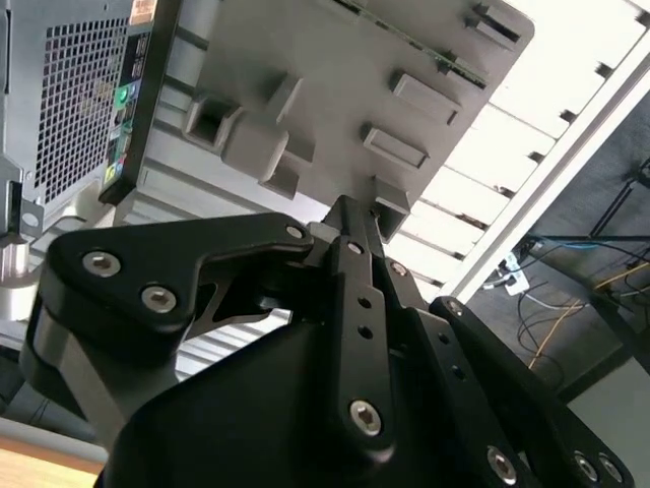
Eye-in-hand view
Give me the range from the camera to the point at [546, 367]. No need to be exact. roughly 1622mm
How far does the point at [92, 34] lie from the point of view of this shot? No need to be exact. roughly 225mm
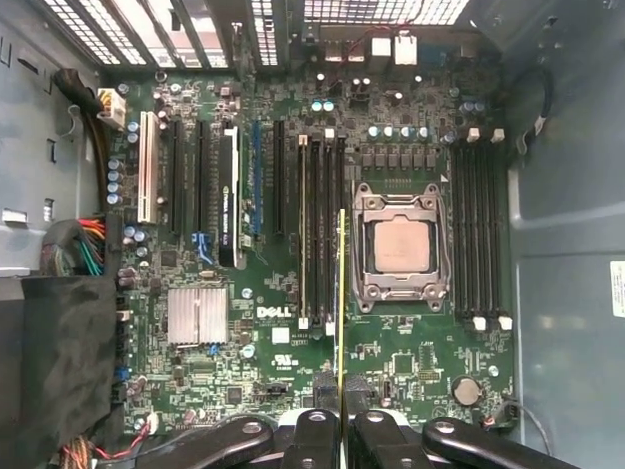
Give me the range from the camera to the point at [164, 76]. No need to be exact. roughly 321mm
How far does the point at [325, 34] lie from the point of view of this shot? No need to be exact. roughly 302mm
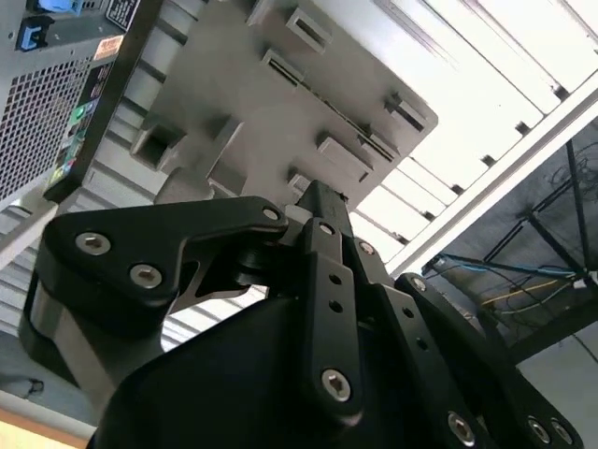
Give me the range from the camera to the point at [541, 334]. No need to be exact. roughly 1425mm
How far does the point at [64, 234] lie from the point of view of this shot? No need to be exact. roughly 74mm
